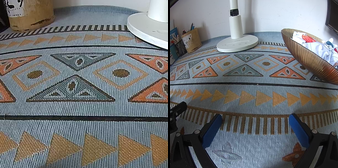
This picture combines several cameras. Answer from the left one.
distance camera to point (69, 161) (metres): 0.114
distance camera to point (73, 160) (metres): 0.114
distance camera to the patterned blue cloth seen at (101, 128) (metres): 0.133
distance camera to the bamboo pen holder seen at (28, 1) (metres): 0.276
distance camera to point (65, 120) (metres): 0.143
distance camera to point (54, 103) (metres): 0.160
